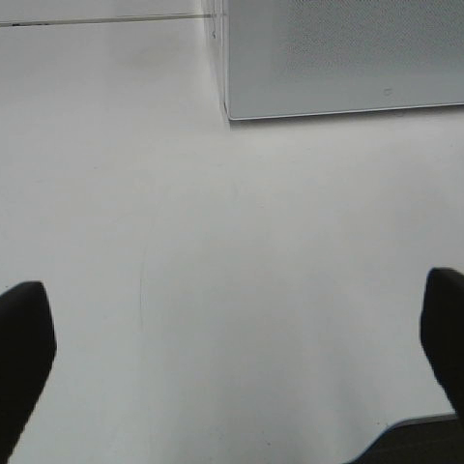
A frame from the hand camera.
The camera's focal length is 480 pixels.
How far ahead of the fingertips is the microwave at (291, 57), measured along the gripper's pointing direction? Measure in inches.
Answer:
15.9 inches.
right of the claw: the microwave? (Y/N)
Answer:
Y.
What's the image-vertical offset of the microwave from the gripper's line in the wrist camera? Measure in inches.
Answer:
Up by 1.8 inches.
